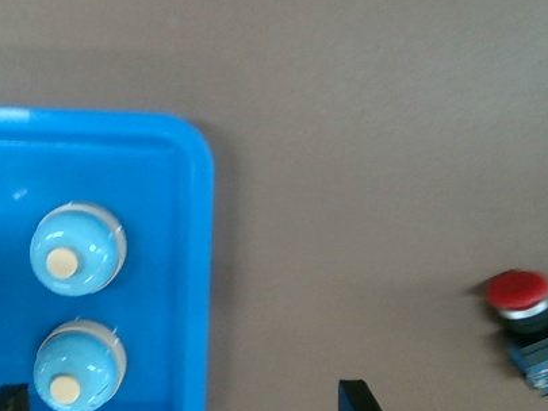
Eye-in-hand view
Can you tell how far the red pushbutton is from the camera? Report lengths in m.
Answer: 0.334 metres
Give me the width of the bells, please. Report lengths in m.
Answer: 0.062 metres
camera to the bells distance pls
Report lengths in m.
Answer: 0.336 metres
